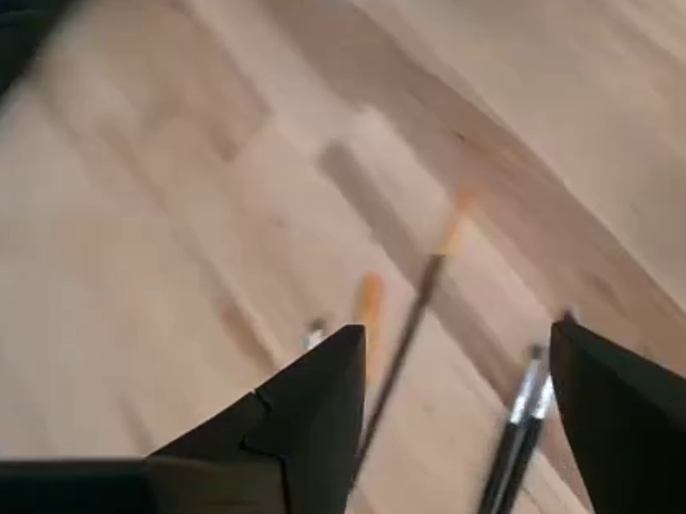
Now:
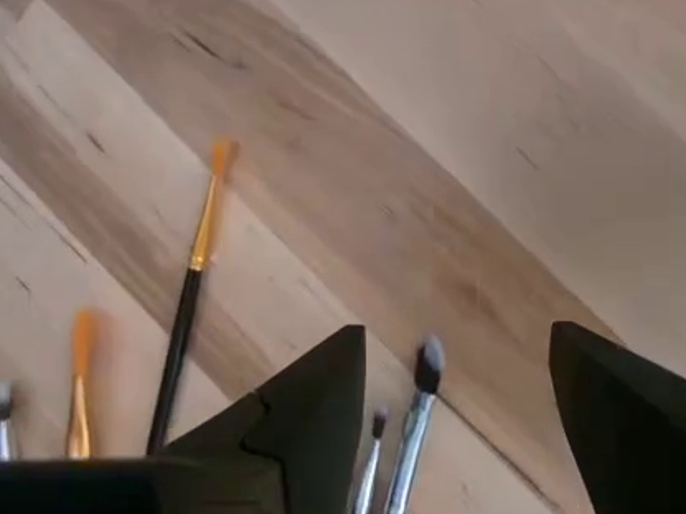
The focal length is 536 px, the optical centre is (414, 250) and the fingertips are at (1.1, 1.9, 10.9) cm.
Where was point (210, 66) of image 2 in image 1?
[461, 147]
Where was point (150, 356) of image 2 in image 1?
[403, 305]
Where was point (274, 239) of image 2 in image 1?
[488, 244]
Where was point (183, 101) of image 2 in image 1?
[444, 164]
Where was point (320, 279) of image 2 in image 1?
[512, 268]
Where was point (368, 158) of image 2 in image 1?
[546, 202]
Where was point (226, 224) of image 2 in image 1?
[461, 234]
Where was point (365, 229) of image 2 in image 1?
[542, 242]
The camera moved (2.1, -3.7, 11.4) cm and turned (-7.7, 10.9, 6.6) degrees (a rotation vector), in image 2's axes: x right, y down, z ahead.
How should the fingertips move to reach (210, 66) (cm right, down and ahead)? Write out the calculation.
Match in image 1: (461, 147)
Lens distortion: small
With the camera's turn undone = (461, 147) rotated by (7.7, -10.9, -6.6) degrees = (342, 70)
Disparity in x = 342 - 210 = 132 px
Pixels from centre = 342 - 414 = -72 px
Depth = (focal length · move right - pixels from centre · move ahead) / disparity = (536 · 2.1 - (-72) · 11.4) / 132 = (1125.6 - (-820.8)) / 132 = 1946.4 / 132 = 14.7 cm
Right of the camera = (x - centre x) · depth / focal length = (210 - 414) · 14.7 / 536 = -5.6 cm
Down from the camera = (y - centre y) · depth / focal length = (66 - 250) · 14.7 / 536 = -5.0 cm
From the fingertips = (right, down, depth) - fingertips = (-5.6, -5.0, 14.7) - (1.1, 1.9, 10.9) = (-6.7, -6.9, 3.8) cm
Would closing now pinch that exact spot? no
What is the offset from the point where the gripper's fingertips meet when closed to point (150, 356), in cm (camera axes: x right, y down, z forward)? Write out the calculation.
Match in image 1: (403, 305)
Lens distortion: small
With the camera's turn undone = (403, 305) rotated by (7.7, -10.9, -6.6) degrees = (302, 240)
Disparity in x = 302 - 150 = 152 px
Pixels from centre = 302 - 414 = -112 px
Depth = (focal length · move right - pixels from centre · move ahead) / disparity = (536 · 2.1 - (-112) · 11.4) / 152 = (1125.6 - (-1276.8)) / 152 = 2402.4 / 152 = 15.8 cm
Right of the camera = (x - centre x) · depth / focal length = (150 - 414) · 15.8 / 536 = -7.8 cm
Down from the camera = (y - centre y) · depth / focal length = (356 - 250) · 15.8 / 536 = 3.1 cm
From the fingertips = (right, down, depth) - fingertips = (-7.8, 3.1, 15.8) - (1.1, 1.9, 10.9) = (-8.9, 1.2, 4.9) cm
Would closing now pinch that exact spot? no
